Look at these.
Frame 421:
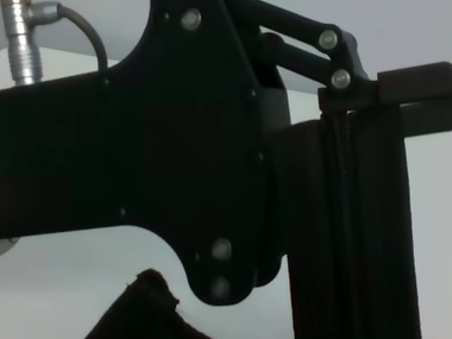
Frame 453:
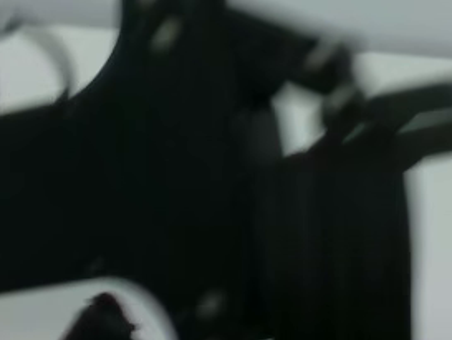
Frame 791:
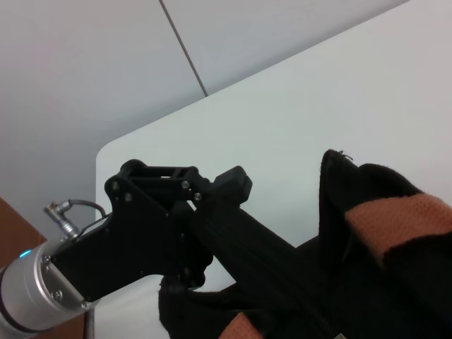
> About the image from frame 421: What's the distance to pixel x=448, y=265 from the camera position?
approximately 48.7 cm
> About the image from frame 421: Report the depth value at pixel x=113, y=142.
approximately 19.1 cm
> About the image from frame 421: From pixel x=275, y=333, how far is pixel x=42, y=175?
approximately 24.6 cm
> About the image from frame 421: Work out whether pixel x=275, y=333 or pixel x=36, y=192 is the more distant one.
pixel x=275, y=333
